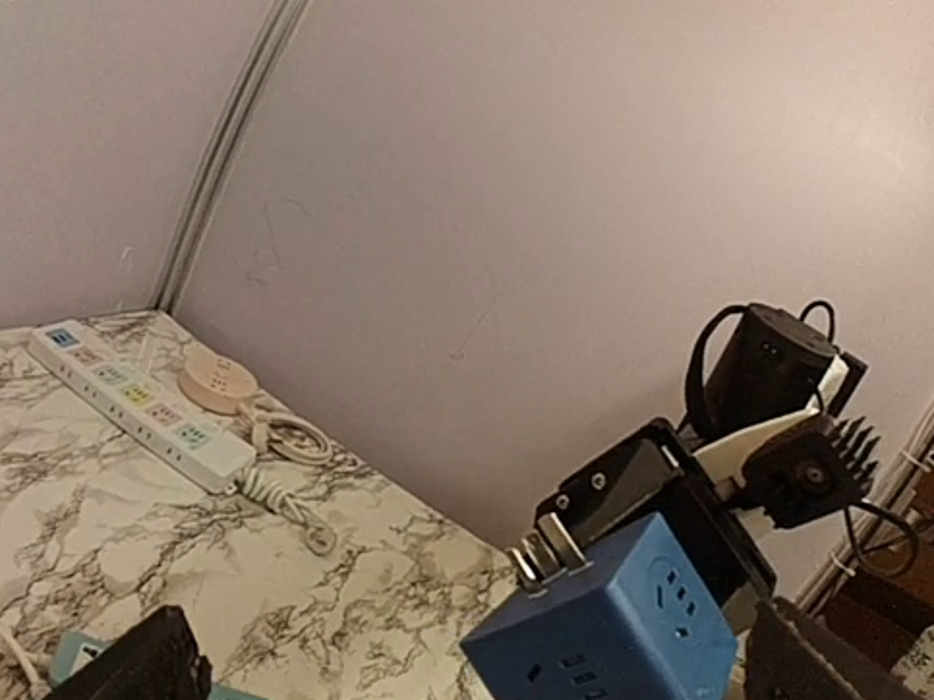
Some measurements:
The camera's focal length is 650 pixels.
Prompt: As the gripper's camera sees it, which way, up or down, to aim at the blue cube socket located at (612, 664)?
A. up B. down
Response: B.

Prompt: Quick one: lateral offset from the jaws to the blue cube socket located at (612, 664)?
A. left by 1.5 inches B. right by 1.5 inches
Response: B.

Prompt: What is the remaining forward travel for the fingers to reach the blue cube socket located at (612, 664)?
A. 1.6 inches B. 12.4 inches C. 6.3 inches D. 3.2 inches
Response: A.

